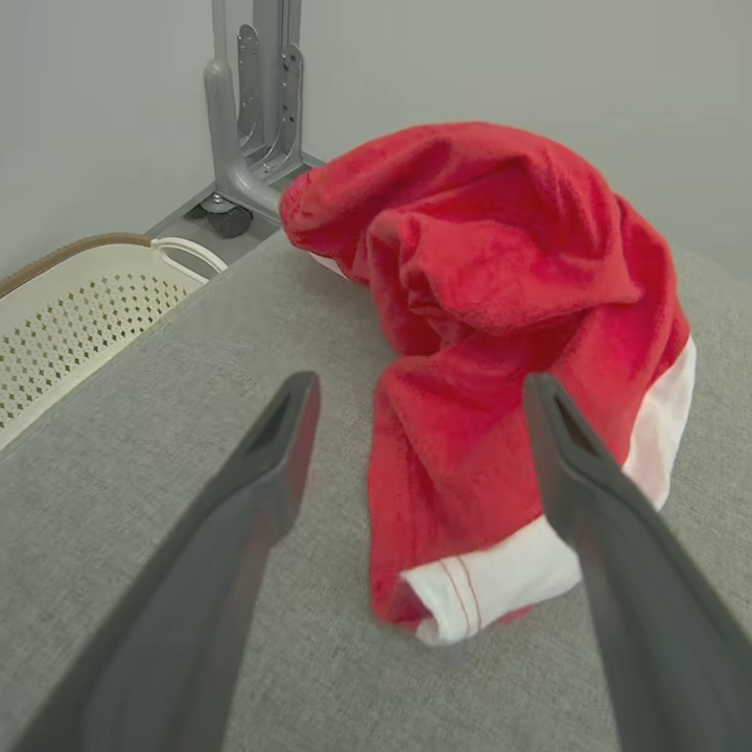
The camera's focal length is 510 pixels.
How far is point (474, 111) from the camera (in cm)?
65.6
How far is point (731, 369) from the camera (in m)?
0.282
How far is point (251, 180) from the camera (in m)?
0.742
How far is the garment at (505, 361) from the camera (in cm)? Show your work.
Real size ≈ 15.7 cm
Edge pixels: (450, 122), (560, 594)
Size in the image = √((560 − 450)² + (594 − 122)²) = 485 px
Depth = focal length × real size ÷ size in the image = 510 × 15.7 ÷ 485 = 16.5 cm
